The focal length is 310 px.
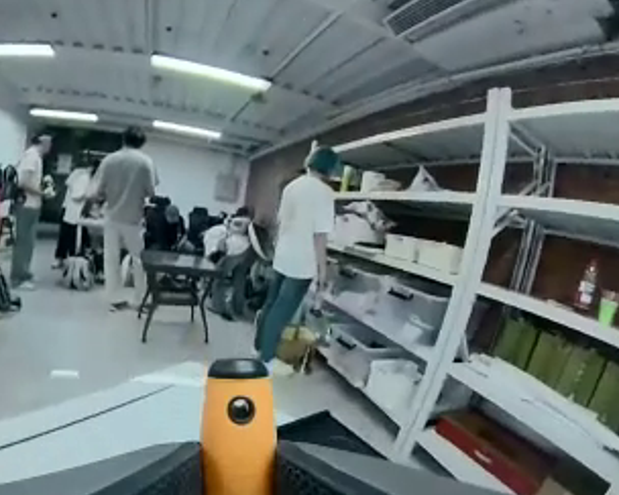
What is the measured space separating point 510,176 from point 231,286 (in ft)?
8.68

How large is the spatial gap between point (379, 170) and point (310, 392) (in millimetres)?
2253

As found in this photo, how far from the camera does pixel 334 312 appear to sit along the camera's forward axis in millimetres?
2466

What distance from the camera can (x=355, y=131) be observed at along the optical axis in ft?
12.31

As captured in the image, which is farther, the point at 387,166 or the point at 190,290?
the point at 387,166

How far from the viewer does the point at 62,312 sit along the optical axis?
6.633ft

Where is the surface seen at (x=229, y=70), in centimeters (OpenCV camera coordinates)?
(-71.3, -175.0, 276.6)

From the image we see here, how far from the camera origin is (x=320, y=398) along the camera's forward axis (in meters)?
1.97

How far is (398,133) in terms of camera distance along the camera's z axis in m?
2.11

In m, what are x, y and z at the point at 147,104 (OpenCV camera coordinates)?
(-2.634, -2.526, 4.595)

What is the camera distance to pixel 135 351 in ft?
6.17

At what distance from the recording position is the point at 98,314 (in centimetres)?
222.2

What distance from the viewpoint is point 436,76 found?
253.9cm

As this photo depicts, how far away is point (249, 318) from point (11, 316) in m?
2.29

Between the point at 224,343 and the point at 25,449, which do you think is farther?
the point at 224,343

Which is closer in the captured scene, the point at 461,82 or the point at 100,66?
the point at 461,82

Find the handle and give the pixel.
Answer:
(237,471)

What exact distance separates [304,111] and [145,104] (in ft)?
8.83
